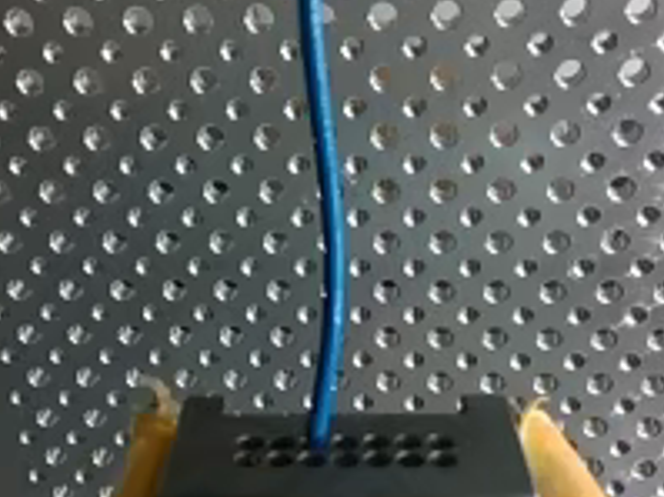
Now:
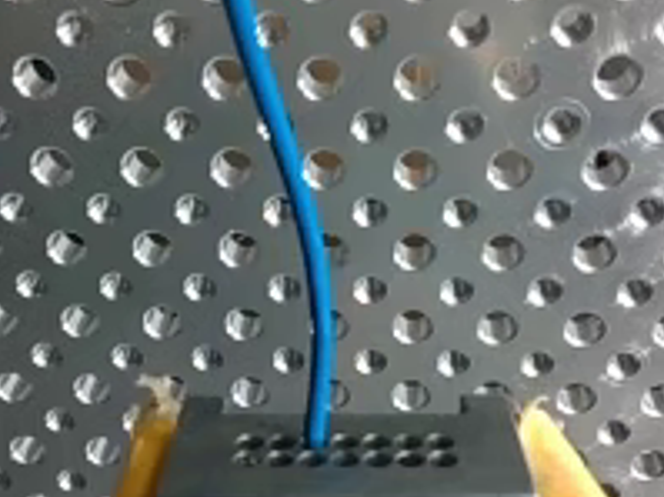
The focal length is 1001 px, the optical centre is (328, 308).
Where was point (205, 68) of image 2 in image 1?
[374, 236]
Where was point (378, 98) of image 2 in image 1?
[475, 252]
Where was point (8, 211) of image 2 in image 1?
[249, 315]
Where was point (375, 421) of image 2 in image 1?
on the gripper
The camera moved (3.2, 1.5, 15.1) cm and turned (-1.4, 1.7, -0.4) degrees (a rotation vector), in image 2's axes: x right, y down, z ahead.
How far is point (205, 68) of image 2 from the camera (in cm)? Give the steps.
Same point in image 1: (374, 236)
Lens distortion: small
Corrected for the turn = (374, 236) rotated by (1.4, -1.7, 0.4) degrees = (345, 212)
Shift in y = 212 − 68 = 144 px
Pixels from centre = 212 − 308 = -96 px
Depth = (focal length × move down − pixels from centre × move ahead) / shift = (1001 × 1.5 − (-96) × 15.1) / 144 = (1501.5 − (-1449.6)) / 144 = 2951.1 / 144 = 20.5 cm
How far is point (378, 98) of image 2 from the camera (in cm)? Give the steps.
Same point in image 1: (475, 252)
Lens distortion: small
Corrected for the turn = (475, 252) rotated by (1.4, -1.7, 0.4) degrees = (445, 229)
Shift in y = 229 − 98 = 131 px
Pixels from centre = 229 − 308 = -79 px
Depth = (focal length × move down − pixels from centre × move ahead) / shift = (1001 × 1.5 − (-79) × 15.1) / 131 = (1501.5 − (-1192.9)) / 131 = 2694.4 / 131 = 20.6 cm
